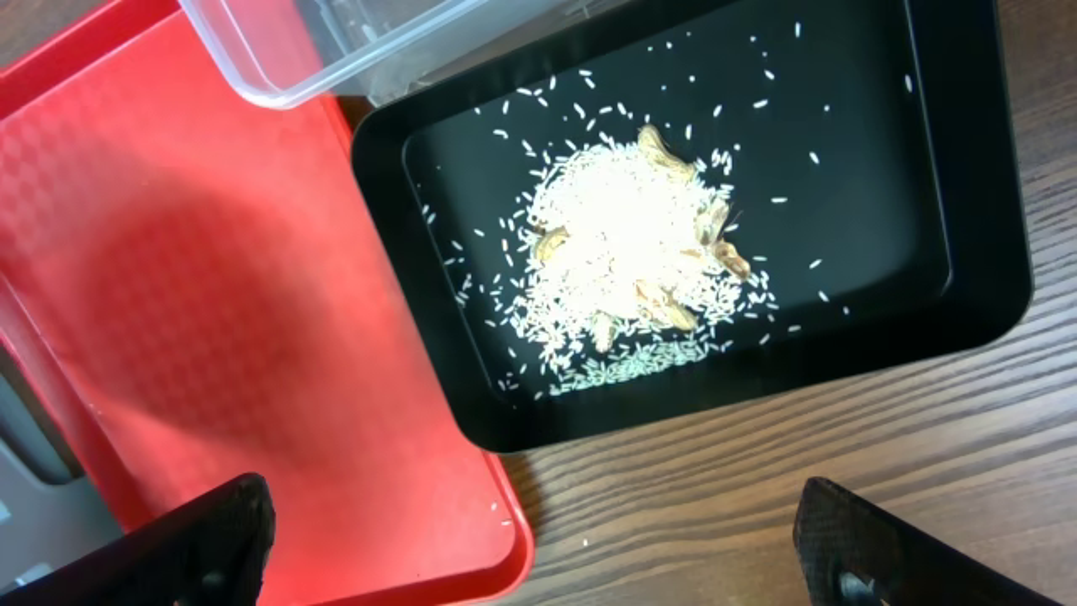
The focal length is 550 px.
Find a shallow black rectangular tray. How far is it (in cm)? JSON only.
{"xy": [902, 211], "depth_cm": 25.9}
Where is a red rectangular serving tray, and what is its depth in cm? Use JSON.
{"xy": [207, 329], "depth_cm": 34.8}
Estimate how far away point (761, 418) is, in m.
0.30
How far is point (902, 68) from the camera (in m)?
0.24
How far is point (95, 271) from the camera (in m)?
0.35
